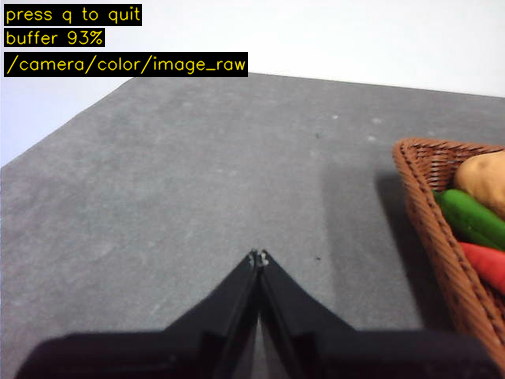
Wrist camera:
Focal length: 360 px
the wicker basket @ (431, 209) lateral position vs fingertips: right 0.127 meters
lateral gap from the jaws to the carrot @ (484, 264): right 0.171 meters
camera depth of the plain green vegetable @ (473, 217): 0.310 meters
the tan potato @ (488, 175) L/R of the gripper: right
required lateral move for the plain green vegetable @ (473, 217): right
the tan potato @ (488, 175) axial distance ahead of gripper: 0.205 meters
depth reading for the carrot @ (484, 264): 0.274 meters
